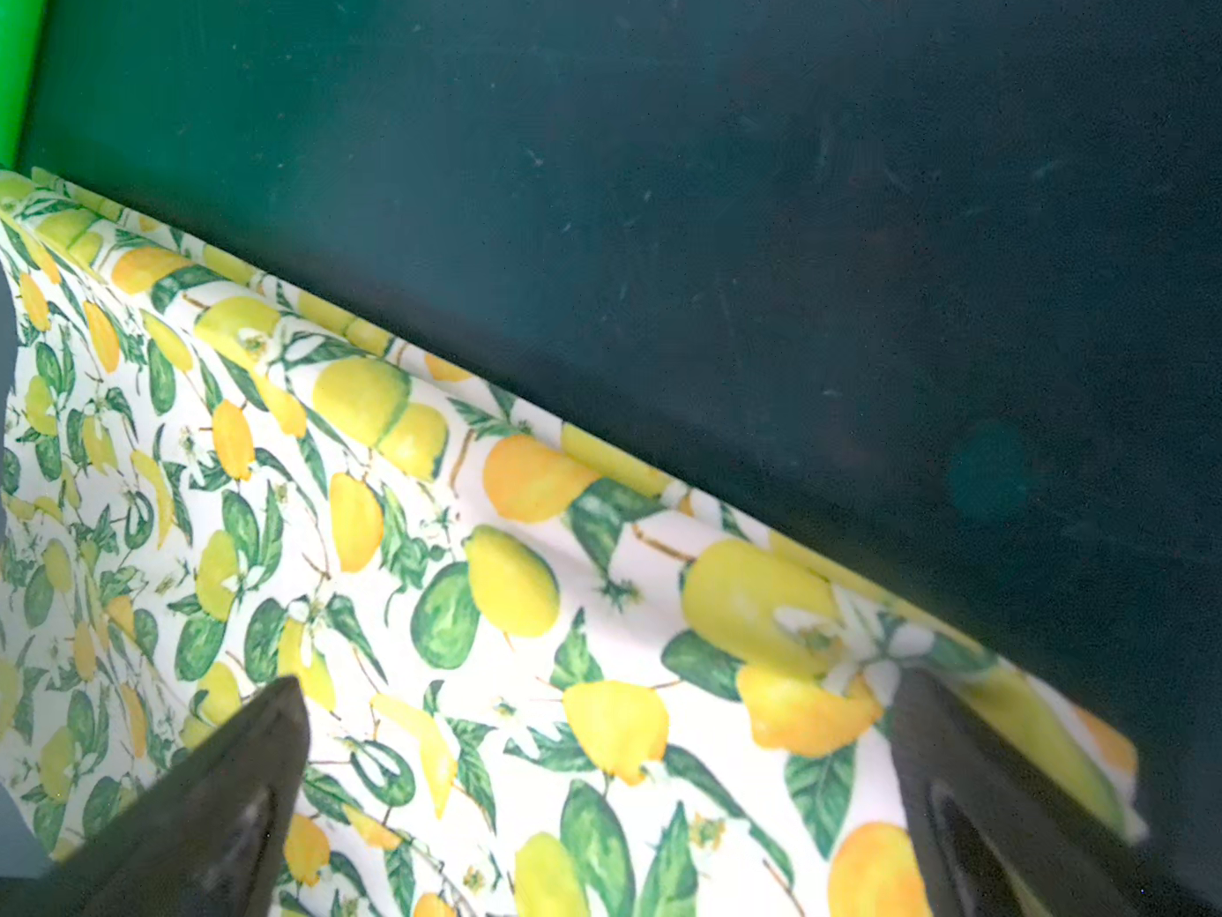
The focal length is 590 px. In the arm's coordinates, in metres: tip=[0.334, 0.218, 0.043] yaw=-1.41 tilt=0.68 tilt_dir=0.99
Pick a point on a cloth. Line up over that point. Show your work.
Cloth: at (600, 680)
Spot straight below the gripper: (647, 647)
Offset right in the picture ≈ -0.011 m
Offset up in the picture ≈ -0.009 m
Picture right, in the arm's axes = (cos(yaw), sin(yaw)) = (cos(-1.41), sin(-1.41)) = (0.160, -0.987)
Picture up, in the arm's axes = (-sin(yaw), cos(yaw)) = (0.987, 0.160)
Move = offset right · picture right + offset up · picture up = -0.011 · (0.160, -0.987) + (-0.009) · (0.987, 0.160) = (-0.011, 0.009) m
Target = tip + move = (0.334, 0.218) + (-0.011, 0.009) = (0.323, 0.227) m
Distance to move = √((-0.011)² + 0.009²) = 0.014 m
Lined up before moving (within 0.02 m)? 0.014 < 0.02, so yes
